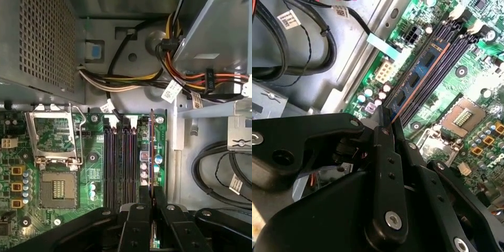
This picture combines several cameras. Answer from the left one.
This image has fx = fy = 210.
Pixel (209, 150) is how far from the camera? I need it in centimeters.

around 23.1 centimeters

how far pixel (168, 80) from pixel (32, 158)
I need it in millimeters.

around 177 millimeters

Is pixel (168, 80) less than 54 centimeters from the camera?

yes

